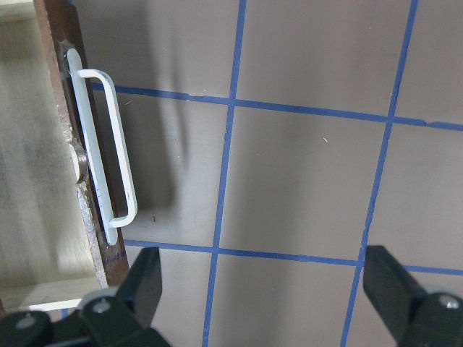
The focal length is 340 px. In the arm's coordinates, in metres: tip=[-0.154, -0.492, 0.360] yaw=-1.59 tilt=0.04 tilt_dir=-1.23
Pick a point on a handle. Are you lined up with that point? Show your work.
Handle: at (79, 74)
Where the gripper would land: (241, 153)
Error right in the image ≈ -0.162 m
Error up in the image ≈ 0.102 m
Image right, in the arm's axes = (cos(yaw), sin(yaw)) = (cos(-1.59), sin(-1.59)) = (-0.019, -1.000)
Image up, in the arm's axes = (-sin(yaw), cos(yaw)) = (1.000, -0.019)
Move = error right × image right + error up × image up = -0.162 × (-0.019, -1.000) + 0.102 × (1.000, -0.019) = (0.105, 0.160) m
New position = tip + move = (-0.154, -0.492) + (0.105, 0.160) = (-0.049, -0.332) m
Length of the move = √(0.105² + 0.160²) = 0.191 m
Lined up (within 0.02 m)? 0.191 ≥ 0.02, so no
